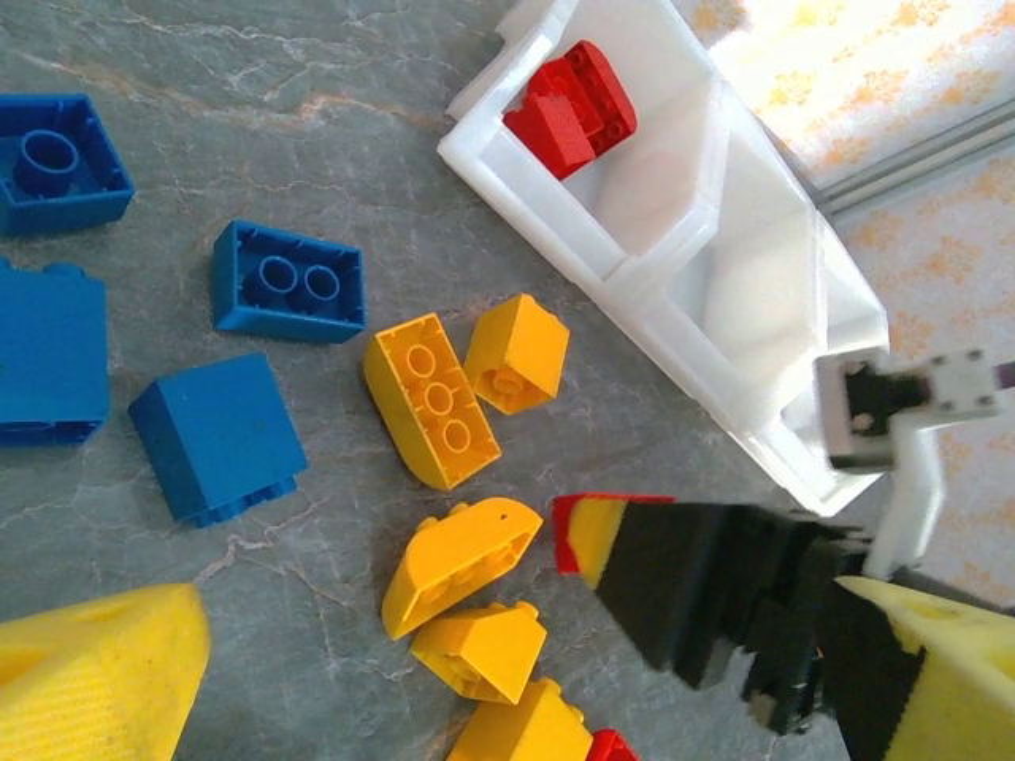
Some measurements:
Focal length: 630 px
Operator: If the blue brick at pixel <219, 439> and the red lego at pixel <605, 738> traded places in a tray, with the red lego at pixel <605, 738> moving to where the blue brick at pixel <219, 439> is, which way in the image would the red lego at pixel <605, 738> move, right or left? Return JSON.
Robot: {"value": "left"}
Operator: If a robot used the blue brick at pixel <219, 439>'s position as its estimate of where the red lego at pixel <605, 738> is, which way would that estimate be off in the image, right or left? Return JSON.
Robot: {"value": "left"}
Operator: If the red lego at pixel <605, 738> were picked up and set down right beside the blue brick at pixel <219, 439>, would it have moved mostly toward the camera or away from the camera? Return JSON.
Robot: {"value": "toward the camera"}
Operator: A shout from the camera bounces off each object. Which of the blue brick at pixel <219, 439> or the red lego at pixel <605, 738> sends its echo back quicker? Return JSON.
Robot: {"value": "the blue brick"}
